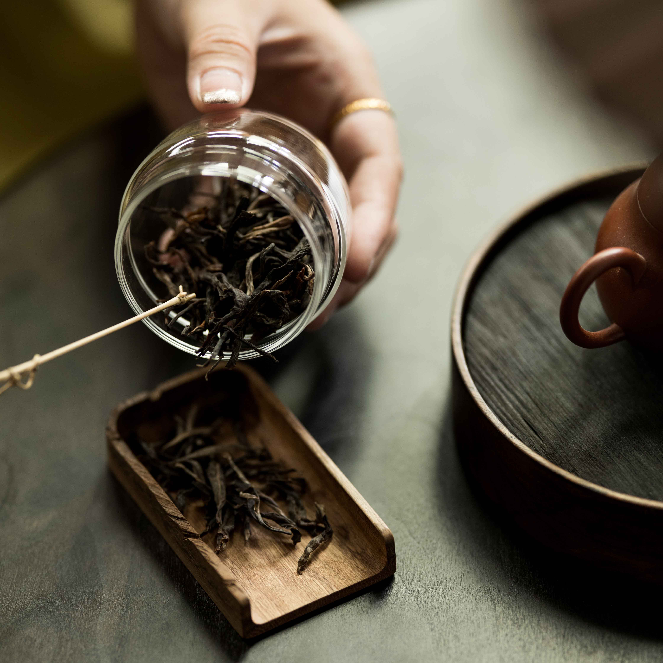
- the glass jar rim depth value: 0.34 m.
- the wooden tea tray seen at 266,555 range from camera: 0.35 m.
- pixel 46,334 observed depth: 0.43 m.
- depth at the glass tea jar: 0.34 m.
- the teapot handle observed depth: 0.33 m.
